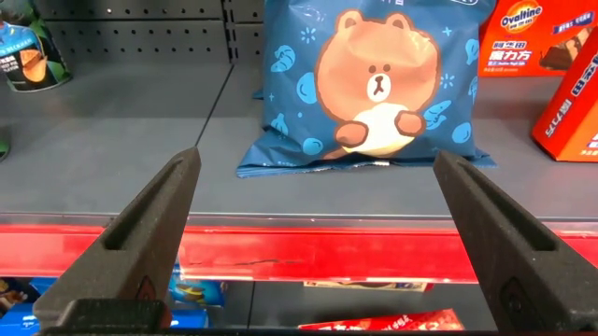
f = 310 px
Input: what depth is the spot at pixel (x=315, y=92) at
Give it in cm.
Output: Its depth is about 21.1 cm.
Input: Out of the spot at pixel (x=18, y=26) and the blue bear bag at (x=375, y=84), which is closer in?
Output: Pretty sure it's the blue bear bag at (x=375, y=84).
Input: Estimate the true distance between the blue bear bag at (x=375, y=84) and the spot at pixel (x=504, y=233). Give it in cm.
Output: Around 14.8 cm, point to point.
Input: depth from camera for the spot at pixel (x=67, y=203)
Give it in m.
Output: Looks like 0.231 m.
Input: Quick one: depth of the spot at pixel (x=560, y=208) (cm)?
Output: 22.0 cm or so.
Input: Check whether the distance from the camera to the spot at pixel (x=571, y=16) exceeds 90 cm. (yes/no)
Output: no
